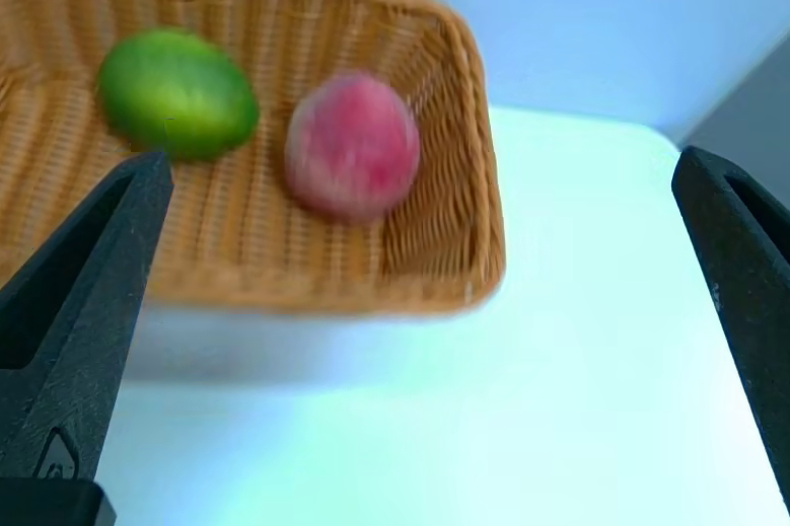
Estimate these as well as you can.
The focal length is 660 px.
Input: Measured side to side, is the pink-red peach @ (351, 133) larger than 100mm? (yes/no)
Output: No.
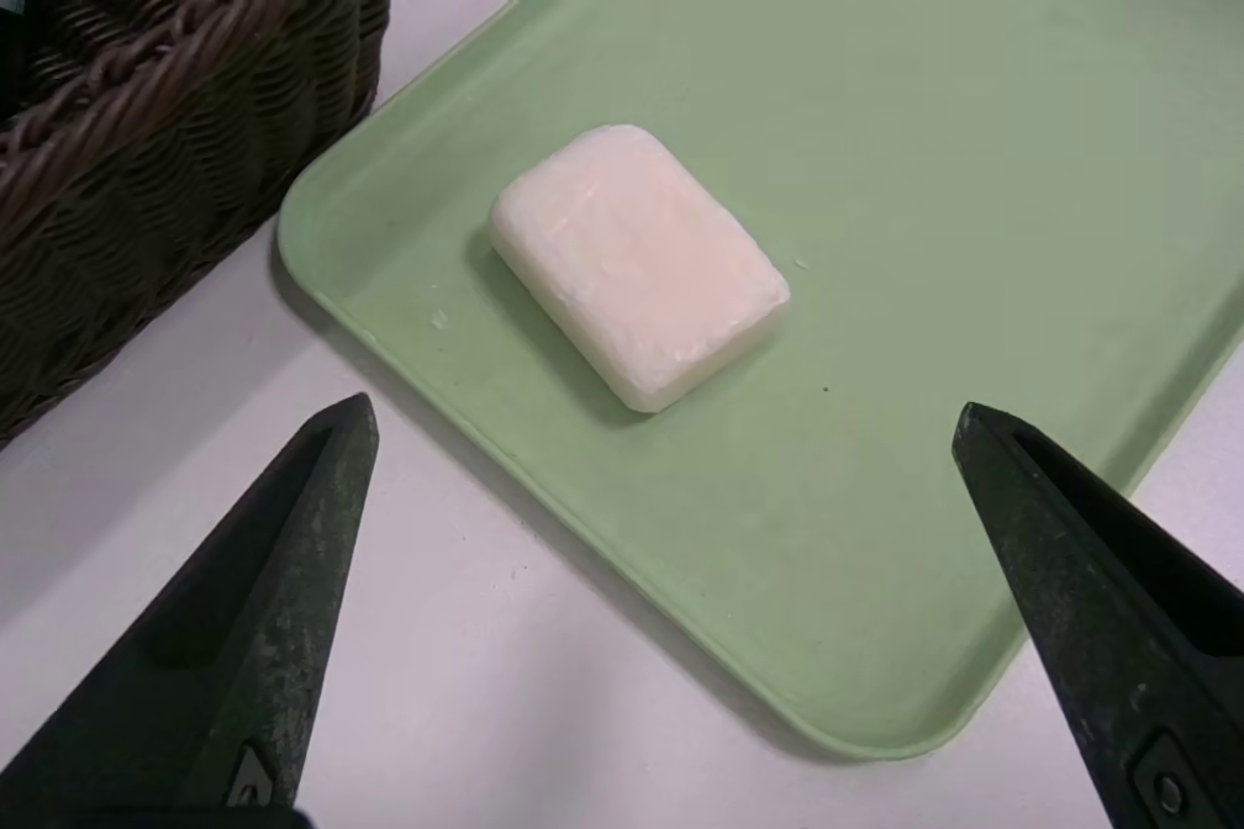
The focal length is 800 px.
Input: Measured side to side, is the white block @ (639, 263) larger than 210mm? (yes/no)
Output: No.
